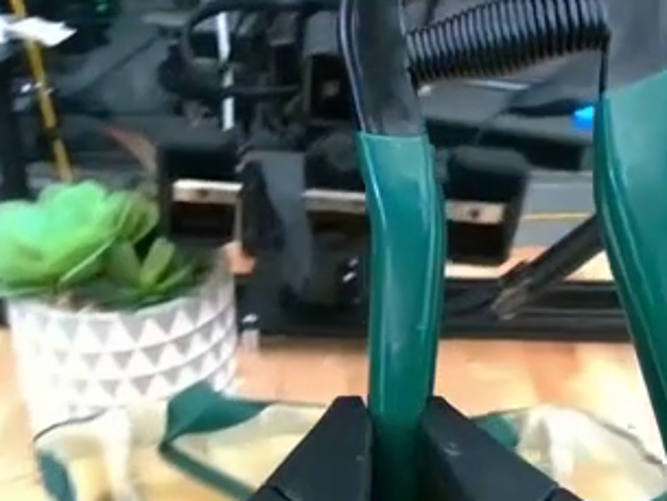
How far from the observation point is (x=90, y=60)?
3179 millimetres

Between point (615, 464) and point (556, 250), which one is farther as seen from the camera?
point (556, 250)

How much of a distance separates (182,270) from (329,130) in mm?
112

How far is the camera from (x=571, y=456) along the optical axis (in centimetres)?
25.3

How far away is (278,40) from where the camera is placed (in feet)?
1.285

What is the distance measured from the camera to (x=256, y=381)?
51.9 centimetres

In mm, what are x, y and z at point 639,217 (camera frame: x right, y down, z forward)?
(40, -4, 93)

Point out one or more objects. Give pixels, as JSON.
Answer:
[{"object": "shears", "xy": [532, 232]}]

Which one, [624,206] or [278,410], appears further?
[278,410]

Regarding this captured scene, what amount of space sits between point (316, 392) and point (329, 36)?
262 mm

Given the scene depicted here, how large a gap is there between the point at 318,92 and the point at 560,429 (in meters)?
0.199

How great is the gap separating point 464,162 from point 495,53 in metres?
0.258

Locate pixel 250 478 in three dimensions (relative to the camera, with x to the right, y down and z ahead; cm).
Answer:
(-3.1, 8.4, 25.4)

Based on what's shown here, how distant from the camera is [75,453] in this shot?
244mm

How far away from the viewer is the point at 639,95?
96mm

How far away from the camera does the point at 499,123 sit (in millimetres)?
922

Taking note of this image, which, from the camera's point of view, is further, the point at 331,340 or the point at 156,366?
the point at 331,340

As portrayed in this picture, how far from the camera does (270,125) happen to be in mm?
370
